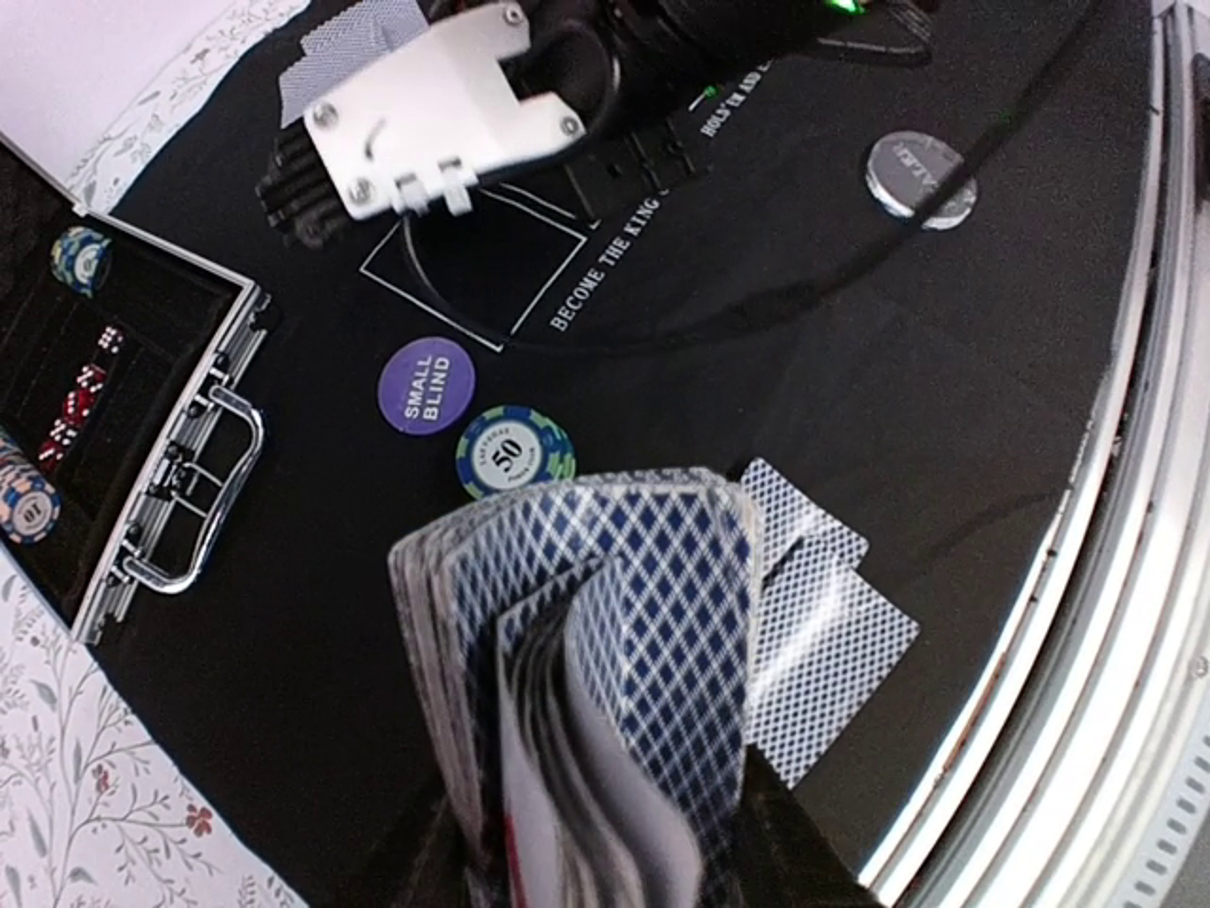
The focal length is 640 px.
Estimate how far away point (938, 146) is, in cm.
28.8
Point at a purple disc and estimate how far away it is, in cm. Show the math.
Pixel: (426, 386)
Edges: (390, 422), (462, 350)
Apparent span = √((462 − 390)² + (422 − 350)²) = 102 px
Physical span ≈ 4.6 cm
Depth = focal length × physical span ÷ apparent span = 640 × 4.6 ÷ 102 = 28.9 cm
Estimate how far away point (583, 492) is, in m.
0.075
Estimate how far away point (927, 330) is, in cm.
26.6
